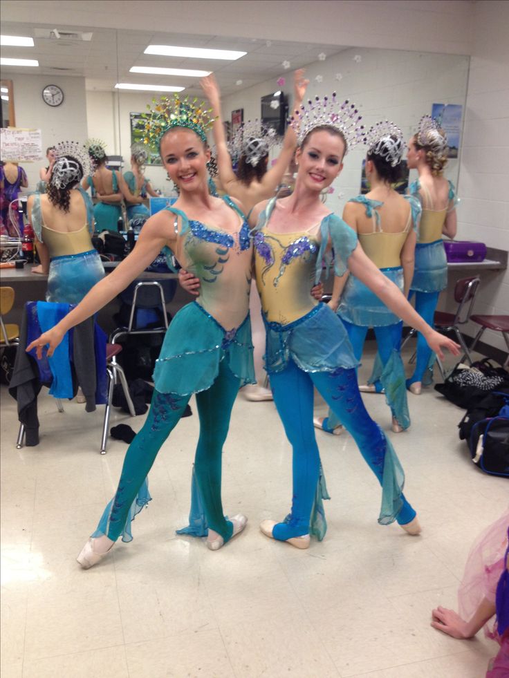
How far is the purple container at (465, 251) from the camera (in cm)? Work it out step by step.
Endpoints: (444, 250), (487, 250)
True size ≈ 31.4 cm
Size in pixels = 487 - 444 = 43 px
Focal length ≈ 590 px
Distance = focal length · true size / size in pixels = 590 · 31.4 / 43 = 430.8 cm
